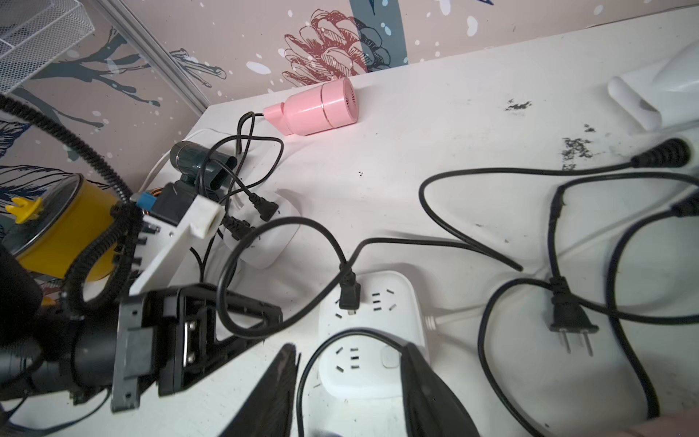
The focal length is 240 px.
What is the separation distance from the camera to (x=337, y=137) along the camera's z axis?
42.7cm

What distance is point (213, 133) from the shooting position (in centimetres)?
62.2

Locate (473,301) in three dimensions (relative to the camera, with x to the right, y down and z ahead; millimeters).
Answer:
(118, 75, 230)

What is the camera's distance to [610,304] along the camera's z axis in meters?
0.191

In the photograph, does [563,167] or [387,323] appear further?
[563,167]

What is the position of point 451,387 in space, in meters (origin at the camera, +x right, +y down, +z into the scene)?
(0.087, 0.134, 0.205)

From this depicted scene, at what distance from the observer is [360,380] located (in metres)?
0.208

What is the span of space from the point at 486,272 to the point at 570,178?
12.9cm

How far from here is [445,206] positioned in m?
0.287

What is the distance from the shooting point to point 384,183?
33.7cm

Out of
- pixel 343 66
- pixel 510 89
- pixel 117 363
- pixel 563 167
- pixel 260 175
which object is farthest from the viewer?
pixel 343 66

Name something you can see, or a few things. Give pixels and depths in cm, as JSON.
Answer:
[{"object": "black plug", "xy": [349, 297], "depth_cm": 22.9}]

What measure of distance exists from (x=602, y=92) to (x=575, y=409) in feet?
1.043

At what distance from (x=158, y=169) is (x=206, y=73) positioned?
0.278 metres

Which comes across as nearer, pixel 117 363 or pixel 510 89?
pixel 117 363

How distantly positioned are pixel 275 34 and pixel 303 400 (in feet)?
2.039

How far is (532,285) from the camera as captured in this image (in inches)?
8.63

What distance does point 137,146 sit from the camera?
642 mm
